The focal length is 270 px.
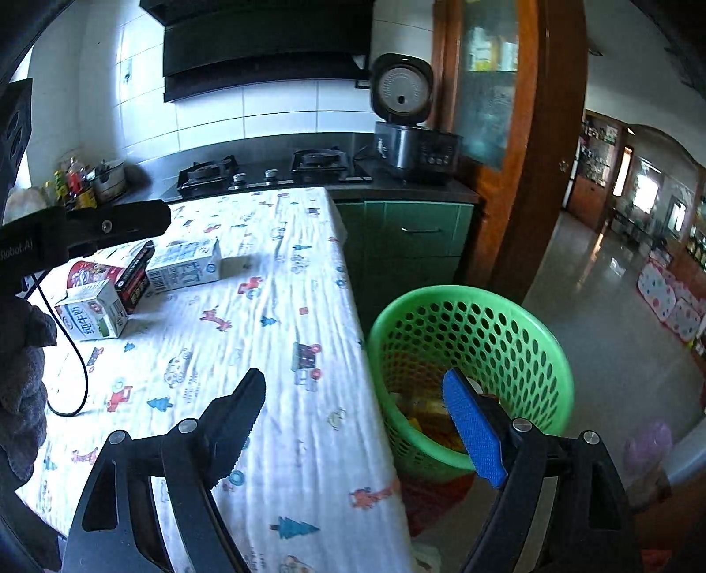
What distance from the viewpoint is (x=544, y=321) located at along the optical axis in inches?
56.91

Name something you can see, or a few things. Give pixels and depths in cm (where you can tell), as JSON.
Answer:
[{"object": "green basket", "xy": [521, 335], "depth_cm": 34.9}, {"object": "slim dark box", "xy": [137, 276], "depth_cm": 29.7}, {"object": "blue-and-white milk carton", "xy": [185, 265], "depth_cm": 31.3}, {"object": "smaller green-and-white carton", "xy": [95, 315]}]

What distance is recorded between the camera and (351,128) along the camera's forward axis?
1.058 meters

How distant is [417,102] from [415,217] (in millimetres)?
531

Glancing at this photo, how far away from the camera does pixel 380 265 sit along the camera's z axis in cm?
91.6

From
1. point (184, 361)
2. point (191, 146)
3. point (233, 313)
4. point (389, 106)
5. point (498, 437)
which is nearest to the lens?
point (498, 437)

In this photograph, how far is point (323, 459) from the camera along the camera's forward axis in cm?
18.0

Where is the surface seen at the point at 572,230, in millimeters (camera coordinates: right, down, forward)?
(3241, -1022, 2922)

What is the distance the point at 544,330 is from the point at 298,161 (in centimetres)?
89.1

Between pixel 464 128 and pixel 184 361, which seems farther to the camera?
pixel 464 128

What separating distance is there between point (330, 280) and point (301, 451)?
221mm

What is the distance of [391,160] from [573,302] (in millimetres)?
1884

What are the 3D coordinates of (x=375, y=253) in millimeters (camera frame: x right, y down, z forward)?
(76, -154, 880)

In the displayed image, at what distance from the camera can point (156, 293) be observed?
0.319m

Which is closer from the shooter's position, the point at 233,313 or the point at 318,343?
the point at 318,343

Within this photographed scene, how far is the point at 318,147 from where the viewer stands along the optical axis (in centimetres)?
107.9

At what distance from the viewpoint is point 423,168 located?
2.512 feet

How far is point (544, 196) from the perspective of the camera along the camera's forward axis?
0.698 metres
